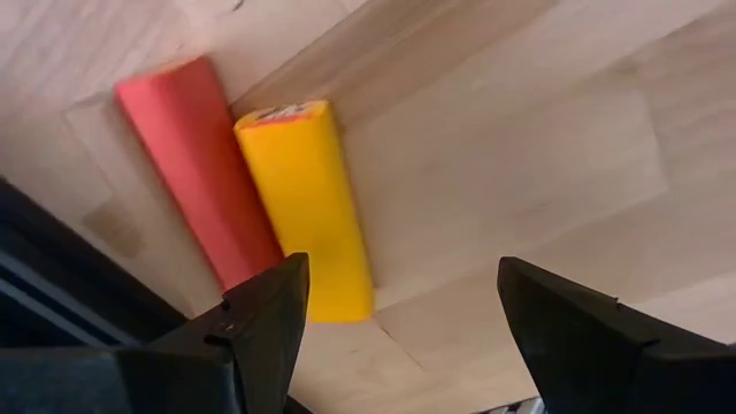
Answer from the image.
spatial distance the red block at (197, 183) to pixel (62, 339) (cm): 10.1
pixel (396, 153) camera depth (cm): 11.7
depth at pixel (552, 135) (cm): 11.2
